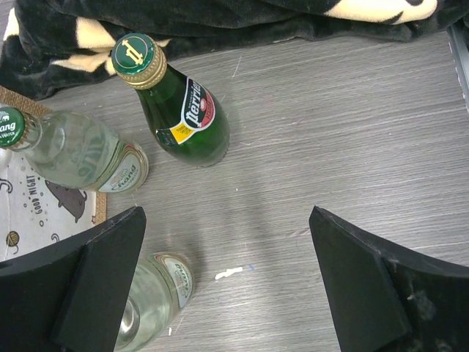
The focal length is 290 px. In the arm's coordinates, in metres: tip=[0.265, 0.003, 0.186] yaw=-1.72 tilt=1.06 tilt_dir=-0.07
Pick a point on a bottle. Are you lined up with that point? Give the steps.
Bottle: pixel (186, 117)
Going straight down, the gripper lands at: (249, 222)
Offset right in the picture ~ -0.036 m
Offset up in the picture ~ 0.072 m
Picture right, in the arm's axes = (cos(yaw), sin(yaw)) = (cos(-1.72), sin(-1.72)) = (-0.149, -0.989)
Picture up, in the arm's axes = (-sin(yaw), cos(yaw)) = (0.989, -0.149)
Move = offset right * picture right + offset up * picture up = -0.036 * (-0.149, -0.989) + 0.072 * (0.989, -0.149) = (0.077, 0.025) m
New position = tip + move = (0.265, 0.003) + (0.077, 0.025) = (0.342, 0.028) m
Distance to move = sqrt(0.077**2 + 0.025**2) = 0.081 m
Lined up (within 0.02 m)? 0.081 >= 0.02, so no
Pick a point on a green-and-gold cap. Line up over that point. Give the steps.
Green-and-gold cap: pixel (139, 60)
Going straight down, the gripper lands at: (249, 222)
Offset right in the picture ~ -0.043 m
Offset up in the picture ~ 0.080 m
Picture right, in the arm's axes = (cos(yaw), sin(yaw)) = (cos(-1.72), sin(-1.72)) = (-0.149, -0.989)
Picture up, in the arm's axes = (-sin(yaw), cos(yaw)) = (0.989, -0.149)
Move = offset right * picture right + offset up * picture up = -0.043 * (-0.149, -0.989) + 0.080 * (0.989, -0.149) = (0.086, 0.031) m
New position = tip + move = (0.265, 0.003) + (0.086, 0.031) = (0.351, 0.034) m
Distance to move = sqrt(0.086**2 + 0.031**2) = 0.091 m
Already lined up (within 0.02 m)? 0.091 >= 0.02, so no
